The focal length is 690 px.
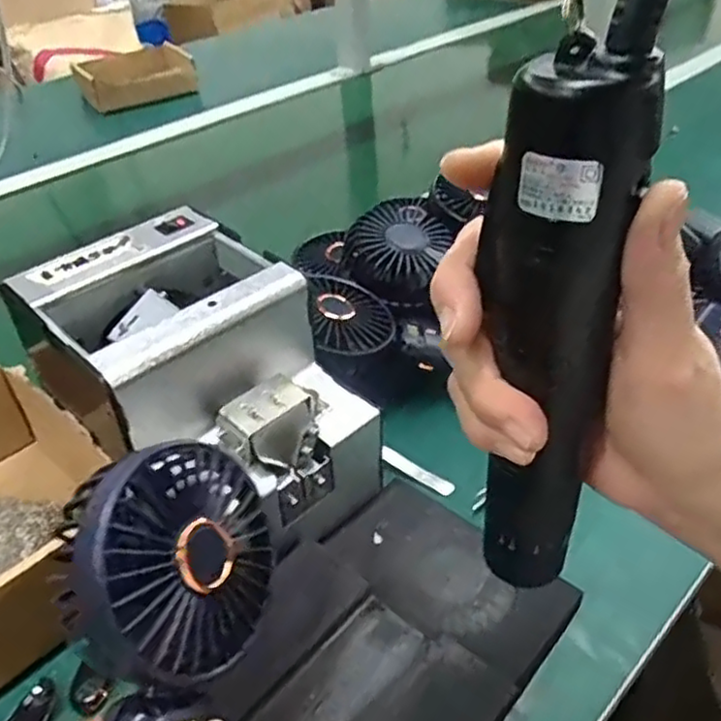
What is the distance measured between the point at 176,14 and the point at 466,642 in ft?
8.18

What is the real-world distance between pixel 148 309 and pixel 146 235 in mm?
59

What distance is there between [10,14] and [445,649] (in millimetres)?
2622

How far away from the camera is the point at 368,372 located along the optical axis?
0.47m

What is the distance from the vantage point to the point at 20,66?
212.4 centimetres

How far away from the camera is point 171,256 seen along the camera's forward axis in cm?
42.4

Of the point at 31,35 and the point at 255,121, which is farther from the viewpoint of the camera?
the point at 31,35

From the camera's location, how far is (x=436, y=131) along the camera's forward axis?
1286 mm

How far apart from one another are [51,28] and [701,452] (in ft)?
7.84

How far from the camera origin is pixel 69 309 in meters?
0.39

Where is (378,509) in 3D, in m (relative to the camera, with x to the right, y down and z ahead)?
(0.011, 0.093, 0.431)

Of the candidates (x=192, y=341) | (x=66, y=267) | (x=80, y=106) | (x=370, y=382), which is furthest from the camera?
(x=80, y=106)

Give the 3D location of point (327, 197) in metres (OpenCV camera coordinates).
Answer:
(-0.059, -0.290, 1.227)

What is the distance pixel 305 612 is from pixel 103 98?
37.79 inches

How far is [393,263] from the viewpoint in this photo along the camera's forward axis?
0.51 metres

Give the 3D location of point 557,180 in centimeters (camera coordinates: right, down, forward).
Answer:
(5.2, -4.8, 18.4)

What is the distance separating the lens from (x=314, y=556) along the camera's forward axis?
37.9 cm

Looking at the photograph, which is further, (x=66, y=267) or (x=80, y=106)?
(x=80, y=106)

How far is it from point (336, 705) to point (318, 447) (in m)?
0.13

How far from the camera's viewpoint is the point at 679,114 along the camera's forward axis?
1.07m

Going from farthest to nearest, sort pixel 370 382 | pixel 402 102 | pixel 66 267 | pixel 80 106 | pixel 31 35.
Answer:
pixel 31 35 → pixel 402 102 → pixel 80 106 → pixel 370 382 → pixel 66 267

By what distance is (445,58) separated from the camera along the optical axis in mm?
1185

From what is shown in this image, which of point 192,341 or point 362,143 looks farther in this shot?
point 362,143
